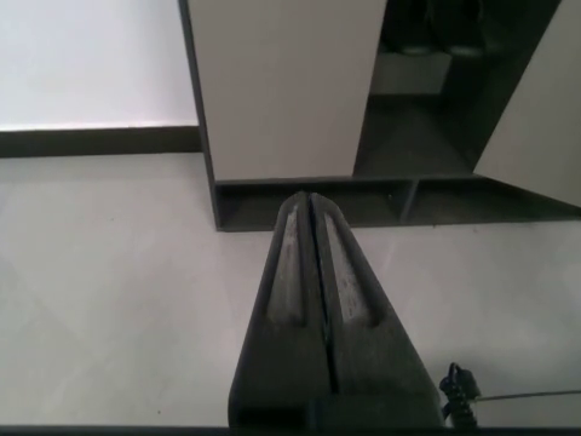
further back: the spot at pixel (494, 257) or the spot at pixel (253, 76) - the spot at pixel (494, 257)
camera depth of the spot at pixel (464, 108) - 603 mm
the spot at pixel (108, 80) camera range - 635 mm
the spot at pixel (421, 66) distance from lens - 654 mm
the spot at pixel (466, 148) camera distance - 588 mm
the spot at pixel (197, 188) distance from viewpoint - 680 mm
